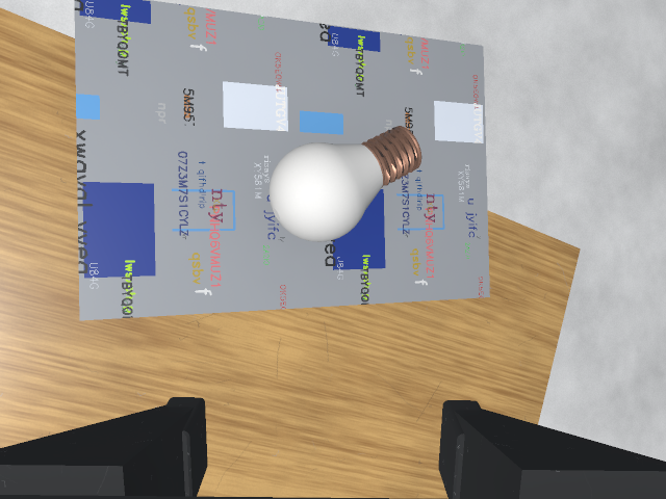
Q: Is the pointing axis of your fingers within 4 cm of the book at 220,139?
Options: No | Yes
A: No
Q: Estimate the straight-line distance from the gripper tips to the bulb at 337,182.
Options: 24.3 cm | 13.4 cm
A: 13.4 cm
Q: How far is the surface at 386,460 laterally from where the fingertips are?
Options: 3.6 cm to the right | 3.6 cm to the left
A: 3.6 cm to the right
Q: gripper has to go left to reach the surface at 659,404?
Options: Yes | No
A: No
